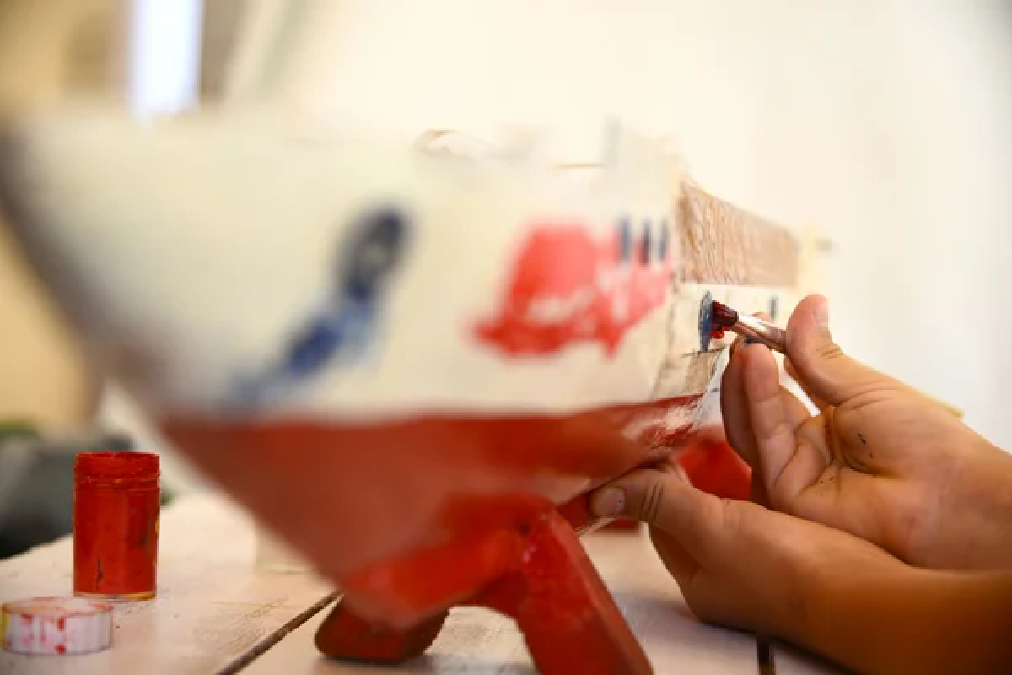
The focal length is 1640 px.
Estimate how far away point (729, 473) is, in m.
0.960
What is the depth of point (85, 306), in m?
0.545
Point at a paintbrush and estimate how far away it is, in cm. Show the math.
Position in the image: (758, 334)
Opposite edges: (700, 311), (960, 412)
Apparent size = sqrt((960 - 700)^2 + (412 - 311)^2) = 279 px
Physical size ≈ 13.4 cm
Distance = focal length * physical size / apparent size = 1640 * 13.4 / 279 = 78.8 cm
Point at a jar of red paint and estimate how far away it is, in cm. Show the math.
Position in the image: (117, 525)
Opposite edges: (115, 598), (117, 453)
Apparent size = sqrt((117 - 115)^2 + (598 - 453)^2) = 145 px
Physical size ≈ 7.3 cm
Distance = focal length * physical size / apparent size = 1640 * 7.3 / 145 = 82.6 cm
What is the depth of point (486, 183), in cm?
59.5
